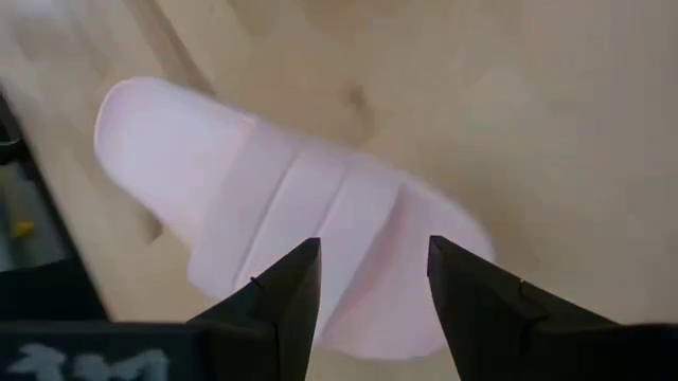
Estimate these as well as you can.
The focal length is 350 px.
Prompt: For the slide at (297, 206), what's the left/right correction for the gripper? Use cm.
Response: That's 3.0 centimeters left.

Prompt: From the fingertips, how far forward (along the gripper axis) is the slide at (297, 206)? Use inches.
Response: 1.8 inches ahead.

